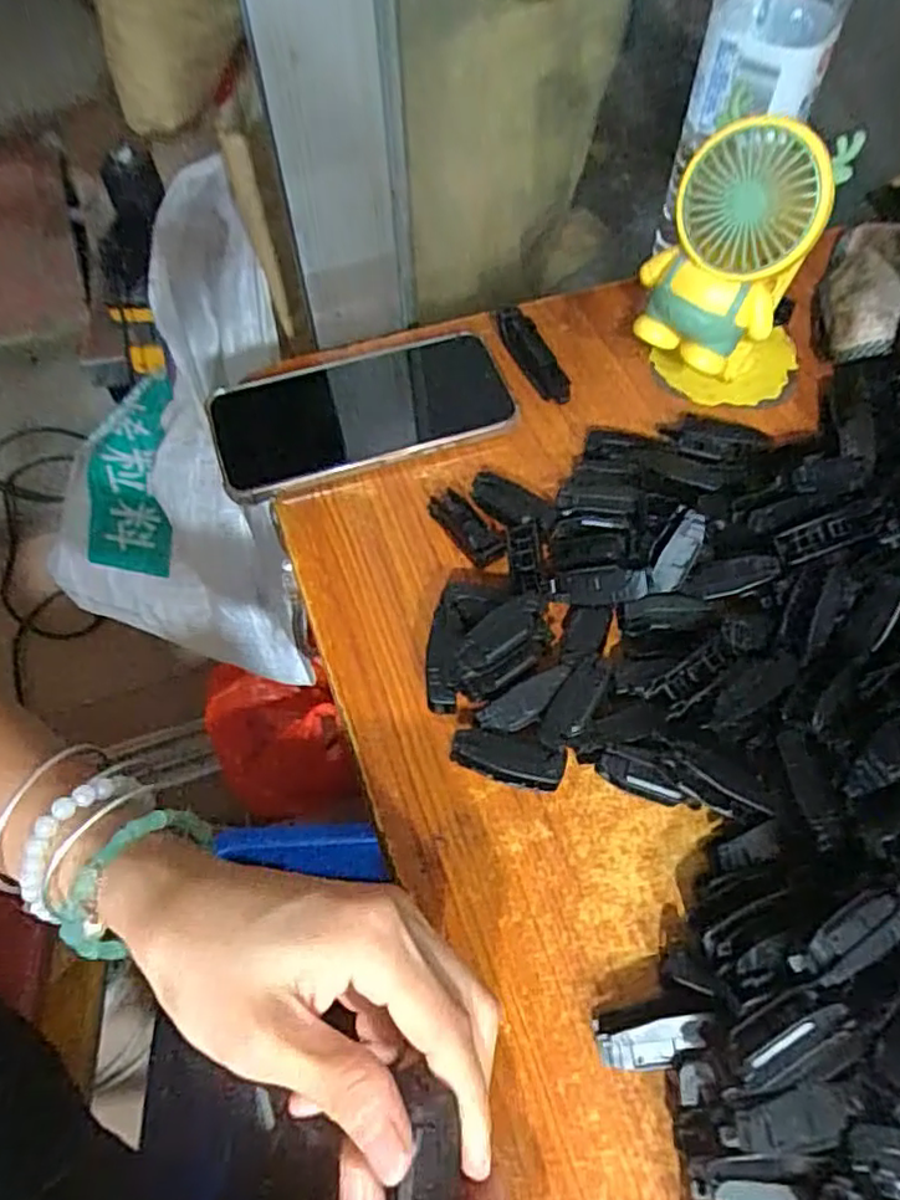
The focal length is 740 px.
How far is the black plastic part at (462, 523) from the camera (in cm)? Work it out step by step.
Endpoints: (432, 494), (498, 560)
Real size ≈ 4.8 cm
Size in pixels = √((498 − 432)² + (560 − 494)²) = 93 px
Depth = focal length × real size ÷ size in pixels = 740 × 4.8 ÷ 93 = 38.2 cm
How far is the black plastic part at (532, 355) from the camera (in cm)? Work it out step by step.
Endpoints: (502, 309), (564, 404)
Real size ≈ 6.9 cm
Size in pixels = √((564 − 502)² + (404 − 309)²) = 113 px
Depth = focal length × real size ÷ size in pixels = 740 × 6.9 ÷ 113 = 45.2 cm
